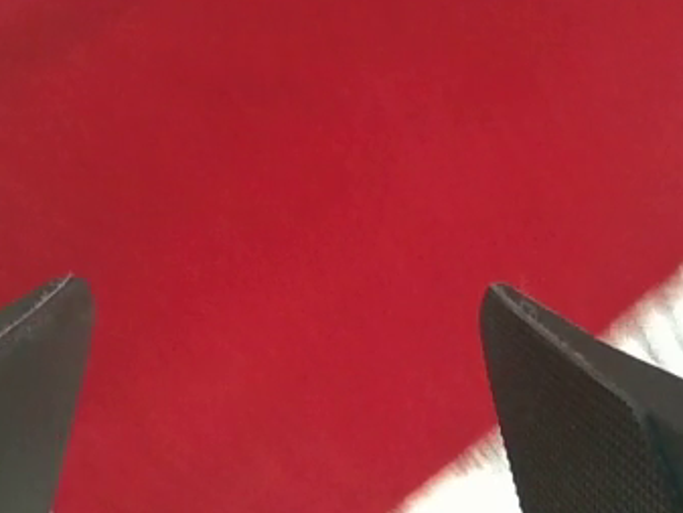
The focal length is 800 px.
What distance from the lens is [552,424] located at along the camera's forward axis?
0.112 meters

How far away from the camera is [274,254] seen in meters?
0.318

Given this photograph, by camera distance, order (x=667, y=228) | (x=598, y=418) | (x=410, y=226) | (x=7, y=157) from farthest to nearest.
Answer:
(x=667, y=228) > (x=410, y=226) > (x=7, y=157) > (x=598, y=418)

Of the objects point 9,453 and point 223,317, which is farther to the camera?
point 223,317

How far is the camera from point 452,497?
0.335m

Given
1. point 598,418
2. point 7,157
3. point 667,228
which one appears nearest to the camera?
point 598,418

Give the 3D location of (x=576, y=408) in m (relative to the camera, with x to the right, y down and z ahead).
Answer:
(0.029, 0.019, 0.103)

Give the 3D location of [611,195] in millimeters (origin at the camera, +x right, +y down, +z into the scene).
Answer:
(116, -27, 351)

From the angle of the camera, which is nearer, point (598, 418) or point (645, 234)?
point (598, 418)

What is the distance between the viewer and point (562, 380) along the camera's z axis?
0.108 meters

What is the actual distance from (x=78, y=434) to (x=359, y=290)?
0.123 m

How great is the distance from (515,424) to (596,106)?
9.96 inches

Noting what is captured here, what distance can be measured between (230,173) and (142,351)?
7.8cm

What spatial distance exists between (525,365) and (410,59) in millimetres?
229

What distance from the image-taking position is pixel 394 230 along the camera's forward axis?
329 mm

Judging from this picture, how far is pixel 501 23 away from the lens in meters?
0.340

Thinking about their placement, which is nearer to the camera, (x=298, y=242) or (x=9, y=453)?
(x=9, y=453)

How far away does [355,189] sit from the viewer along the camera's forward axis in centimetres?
32.6

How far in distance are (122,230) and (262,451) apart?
0.103 meters

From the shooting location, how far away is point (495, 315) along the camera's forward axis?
0.142 metres

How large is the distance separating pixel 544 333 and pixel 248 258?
0.209 metres

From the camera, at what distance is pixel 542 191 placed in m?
0.344

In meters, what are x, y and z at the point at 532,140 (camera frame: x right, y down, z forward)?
(0.081, -0.050, 0.343)
